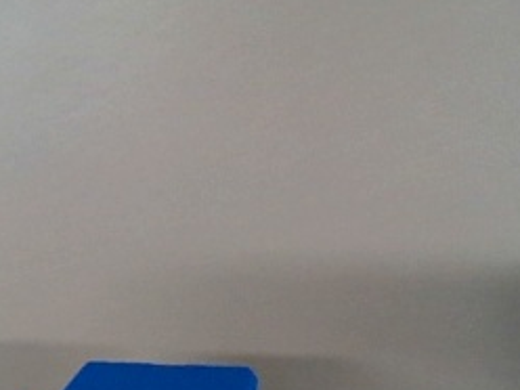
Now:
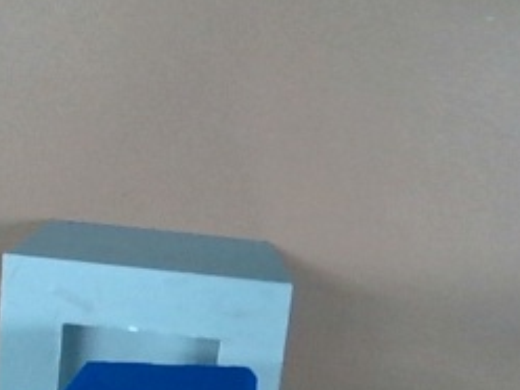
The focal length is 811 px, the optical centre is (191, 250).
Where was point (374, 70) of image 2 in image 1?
out of view
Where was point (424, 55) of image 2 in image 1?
out of view
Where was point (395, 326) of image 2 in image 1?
out of view
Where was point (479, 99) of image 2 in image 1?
out of view
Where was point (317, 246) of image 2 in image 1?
out of view
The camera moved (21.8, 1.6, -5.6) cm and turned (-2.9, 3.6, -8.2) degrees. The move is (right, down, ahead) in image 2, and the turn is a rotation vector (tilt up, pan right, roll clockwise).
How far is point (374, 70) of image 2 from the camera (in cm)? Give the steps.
In image 1: out of view, so can't triangulate
Depth ~ 31.8 cm
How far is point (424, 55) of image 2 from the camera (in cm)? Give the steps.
In image 1: out of view, so can't triangulate
Depth ~ 31.7 cm
